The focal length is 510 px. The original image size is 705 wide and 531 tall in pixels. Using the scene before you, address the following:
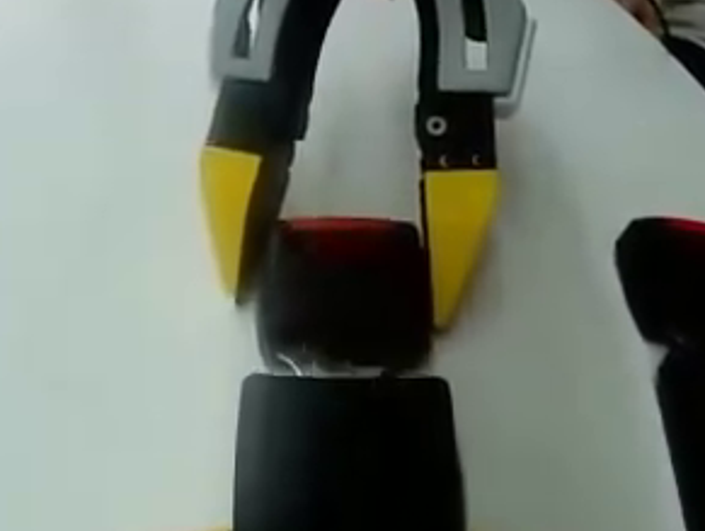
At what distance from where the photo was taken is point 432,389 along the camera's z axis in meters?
0.112

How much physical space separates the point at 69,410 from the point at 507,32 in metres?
0.179

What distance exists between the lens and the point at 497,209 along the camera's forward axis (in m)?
0.203

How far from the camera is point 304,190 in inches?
8.11

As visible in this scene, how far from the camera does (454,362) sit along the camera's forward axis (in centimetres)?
15.8

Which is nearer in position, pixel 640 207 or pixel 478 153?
pixel 478 153

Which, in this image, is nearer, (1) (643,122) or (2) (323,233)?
(2) (323,233)

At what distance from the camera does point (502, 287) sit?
17.7cm

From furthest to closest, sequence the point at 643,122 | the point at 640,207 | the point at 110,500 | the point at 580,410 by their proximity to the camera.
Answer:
the point at 643,122 > the point at 640,207 > the point at 580,410 > the point at 110,500

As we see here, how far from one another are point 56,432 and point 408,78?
0.238m

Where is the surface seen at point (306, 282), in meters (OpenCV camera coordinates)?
(-0.013, 0.005, 0.147)

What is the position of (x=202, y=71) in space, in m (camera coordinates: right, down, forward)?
(-0.085, -0.113, 0.272)

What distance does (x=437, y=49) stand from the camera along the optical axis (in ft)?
0.469

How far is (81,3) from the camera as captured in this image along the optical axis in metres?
0.372

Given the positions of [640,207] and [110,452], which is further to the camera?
[640,207]

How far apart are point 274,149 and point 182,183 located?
0.070 metres

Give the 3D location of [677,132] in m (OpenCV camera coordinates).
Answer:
(0.195, -0.083, 0.258)

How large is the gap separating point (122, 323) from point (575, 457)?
0.154 metres

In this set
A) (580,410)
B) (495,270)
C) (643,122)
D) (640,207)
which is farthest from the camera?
(643,122)

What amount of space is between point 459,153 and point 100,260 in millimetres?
136

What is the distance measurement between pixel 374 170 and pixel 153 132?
4.37 inches

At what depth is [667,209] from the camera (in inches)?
8.30

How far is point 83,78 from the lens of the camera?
27.4 cm
